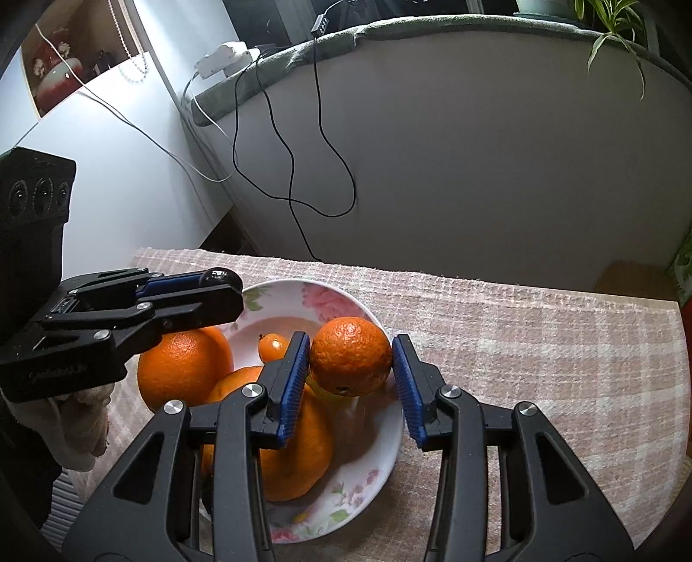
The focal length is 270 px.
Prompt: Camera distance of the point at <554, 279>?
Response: About 48.3 cm from the camera.

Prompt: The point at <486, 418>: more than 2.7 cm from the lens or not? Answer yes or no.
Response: yes

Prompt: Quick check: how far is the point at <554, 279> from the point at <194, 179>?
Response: About 90.1 cm.

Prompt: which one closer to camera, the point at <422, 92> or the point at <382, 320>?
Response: The point at <382, 320> is closer.

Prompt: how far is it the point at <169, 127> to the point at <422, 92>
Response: 55.5 cm

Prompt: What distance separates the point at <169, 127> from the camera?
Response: The camera is 45.5 cm from the point at <169, 127>.

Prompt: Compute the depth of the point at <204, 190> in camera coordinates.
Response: About 59.5 cm.

